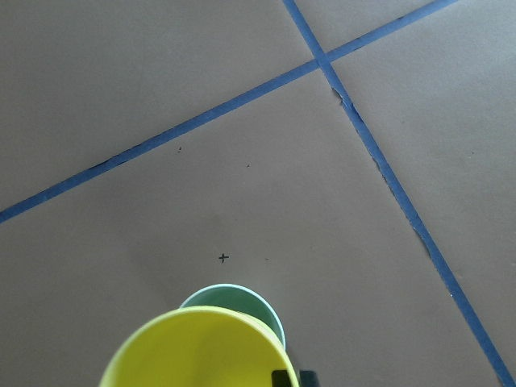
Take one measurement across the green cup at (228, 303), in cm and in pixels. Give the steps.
True span ≈ 7.4 cm
Edge pixels: (197, 291), (280, 323)
Apparent span = √((280 − 197)² + (323 − 291)²) = 89 px
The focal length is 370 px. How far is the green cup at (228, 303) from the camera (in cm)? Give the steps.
Depth = focal length × true span ÷ apparent span = 370 × 7.4 ÷ 89 = 30.8 cm
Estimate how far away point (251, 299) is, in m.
0.31
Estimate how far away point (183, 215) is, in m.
0.33
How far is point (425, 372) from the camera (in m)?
0.31
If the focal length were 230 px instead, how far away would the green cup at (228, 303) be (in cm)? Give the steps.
Depth = focal length × true span ÷ apparent span = 230 × 7.4 ÷ 89 = 19.1 cm
